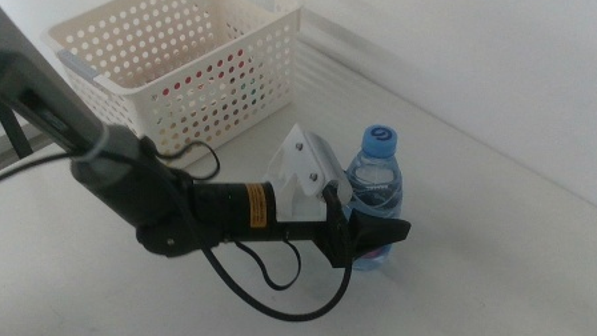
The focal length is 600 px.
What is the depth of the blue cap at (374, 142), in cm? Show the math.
Physical span ~ 3.0 cm
Edges: (363, 142), (396, 142)
Span in the image = 396 - 363 = 33 px
Depth = focal length * physical span / span in the image = 600 * 3.0 / 33 = 54.5 cm
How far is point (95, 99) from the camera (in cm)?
69.8
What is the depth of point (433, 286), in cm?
65.9
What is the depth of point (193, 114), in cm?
71.1
